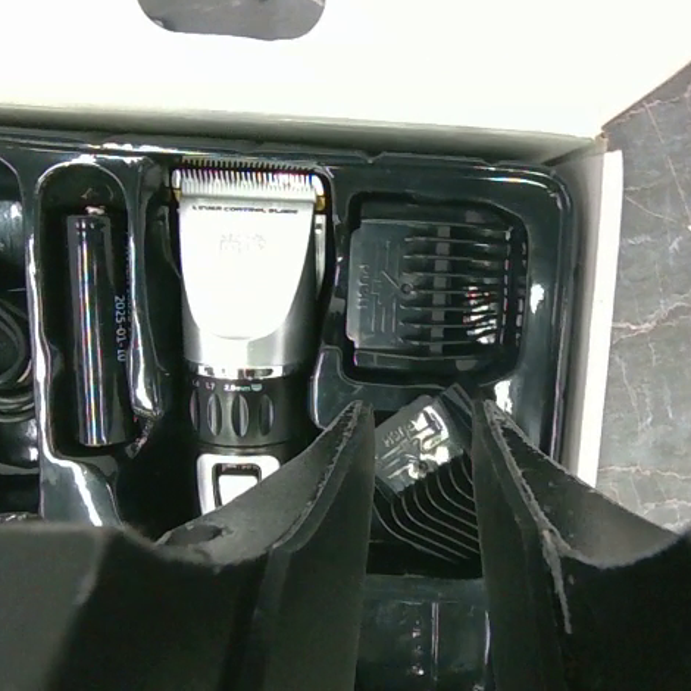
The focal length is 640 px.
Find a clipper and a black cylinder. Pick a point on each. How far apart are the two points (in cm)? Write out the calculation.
Clipper: at (252, 227), depth: about 18.2 cm
Black cylinder: at (96, 241), depth: about 17.0 cm
Gap across the image: about 3.9 cm
Depth gap = 18.2 - 17.0 = 1.2 cm
Total distance = sqrt(gap across the image^2 + depth gap^2) = sqrt(3.9^2 + 1.2^2) = 4.1 cm
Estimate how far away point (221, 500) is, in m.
0.186
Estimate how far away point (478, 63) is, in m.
0.159
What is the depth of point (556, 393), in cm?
18.0
